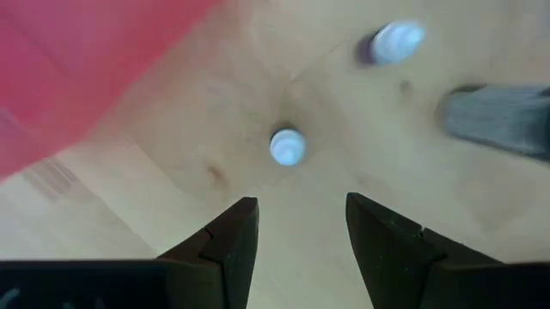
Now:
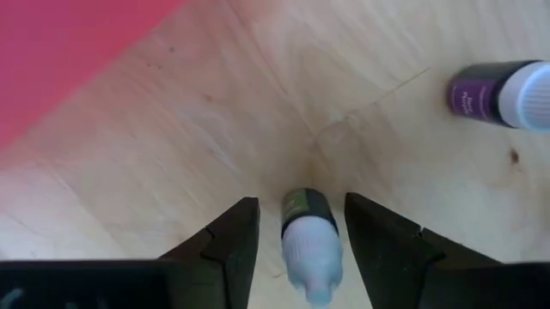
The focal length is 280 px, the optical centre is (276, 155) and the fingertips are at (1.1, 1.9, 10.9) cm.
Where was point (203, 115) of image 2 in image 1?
[215, 84]
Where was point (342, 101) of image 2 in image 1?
[297, 64]
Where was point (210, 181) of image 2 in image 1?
[225, 125]
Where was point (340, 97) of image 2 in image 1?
[296, 62]
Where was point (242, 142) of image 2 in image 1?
[241, 97]
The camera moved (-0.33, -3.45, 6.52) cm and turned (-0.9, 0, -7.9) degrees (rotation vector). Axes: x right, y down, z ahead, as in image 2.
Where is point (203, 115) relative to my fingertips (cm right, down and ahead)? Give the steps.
Match in image 1: (215, 84)
Lens distortion: small
Corrected for the turn = (215, 84) rotated by (0.9, 0, 7.9) degrees = (225, 72)
Parallax in y = 72 − 115 = -43 px
Pixels from centre = 72 − 155 = -83 px
Depth = (focal length × move down − pixels from centre × move ahead) ÷ parallax = (280 × (-3.45) − (-83) × 6.52) ÷ (-43) = (-966 − (-541.16)) ÷ (-43) = -424.84 ÷ (-43) = 9.9 cm
Right of the camera = (x − centre x) × depth ÷ focal length = (203 − 276) × 9.9 ÷ 280 = -2.6 cm
Down from the camera = (y − centre y) × depth ÷ focal length = (115 − 155) × 9.9 ÷ 280 = -1.4 cm
Offset = (right, down, depth) − fingertips = (-2.6, -1.4, 9.9) − (1.1, 1.9, 10.9) = (-3.7, -3.3, -1.0) cm
Between the fingers? no
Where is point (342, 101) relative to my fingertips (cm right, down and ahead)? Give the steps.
Match in image 1: (297, 64)
Lens distortion: small
Corrected for the turn = (297, 64) rotated by (0.9, 0, 7.9) degrees = (310, 63)
Parallax in y = 63 − 101 = -38 px
Pixels from centre = 63 − 155 = -92 px
Depth = (focal length × move down − pixels from centre × move ahead) ÷ parallax = (280 × (-3.45) − (-92) × 6.52) ÷ (-38) = (-966 − (-599.84)) ÷ (-38) = -366.16 ÷ (-38) = 9.6 cm
Right of the camera = (x − centre x) × depth ÷ focal length = (342 − 276) × 9.6 ÷ 280 = 2.3 cm
Down from the camera = (y − centre y) × depth ÷ focal length = (101 − 155) × 9.6 ÷ 280 = -1.9 cm
Offset = (right, down, depth) − fingertips = (2.3, -1.9, 9.6) − (1.1, 1.9, 10.9) = (1.2, -3.8, -1.3) cm
Between the fingers? no
